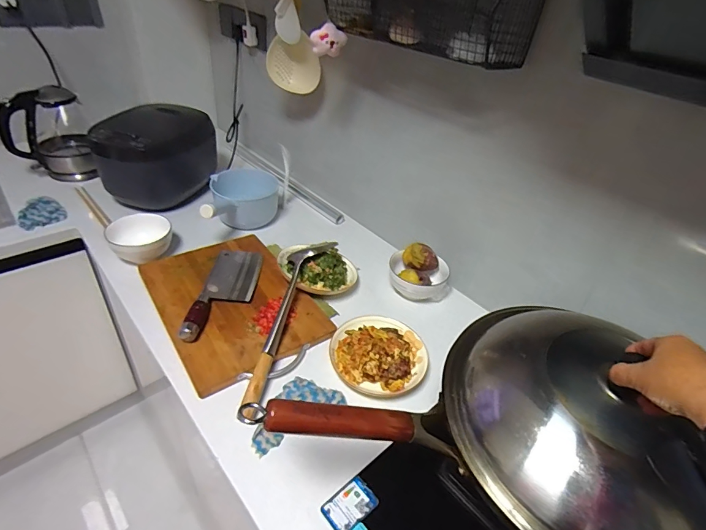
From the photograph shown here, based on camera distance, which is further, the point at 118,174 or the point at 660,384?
the point at 118,174

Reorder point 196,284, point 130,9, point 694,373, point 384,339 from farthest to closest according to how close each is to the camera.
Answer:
point 130,9
point 196,284
point 384,339
point 694,373

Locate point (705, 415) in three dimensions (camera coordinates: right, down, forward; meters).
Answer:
(0.253, 0.108, 0.285)

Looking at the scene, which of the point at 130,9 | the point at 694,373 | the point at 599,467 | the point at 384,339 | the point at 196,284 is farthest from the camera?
the point at 130,9

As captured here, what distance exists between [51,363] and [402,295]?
1014 mm

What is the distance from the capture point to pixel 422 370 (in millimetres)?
687

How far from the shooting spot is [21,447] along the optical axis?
113.9cm

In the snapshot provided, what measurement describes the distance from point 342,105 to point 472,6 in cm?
40.2

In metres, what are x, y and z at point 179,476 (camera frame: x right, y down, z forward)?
(-0.558, 0.680, 1.273)

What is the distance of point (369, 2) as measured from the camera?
789 mm

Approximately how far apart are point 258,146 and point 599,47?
1.187 meters

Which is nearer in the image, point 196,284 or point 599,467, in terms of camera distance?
point 599,467

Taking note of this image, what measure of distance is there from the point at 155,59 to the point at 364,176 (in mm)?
886

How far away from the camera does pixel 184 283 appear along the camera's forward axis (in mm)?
796

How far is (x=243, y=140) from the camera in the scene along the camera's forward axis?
1.440 m

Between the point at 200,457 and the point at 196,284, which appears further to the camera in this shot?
the point at 200,457

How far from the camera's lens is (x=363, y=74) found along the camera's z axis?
0.935 m

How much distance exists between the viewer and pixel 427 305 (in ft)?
2.775

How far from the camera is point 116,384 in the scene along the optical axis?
1243mm

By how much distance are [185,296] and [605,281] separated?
75.9 cm

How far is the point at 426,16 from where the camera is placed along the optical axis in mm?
708

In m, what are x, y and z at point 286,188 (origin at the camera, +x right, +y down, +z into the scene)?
(-0.178, -0.204, 1.060)

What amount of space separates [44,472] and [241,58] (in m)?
1.432
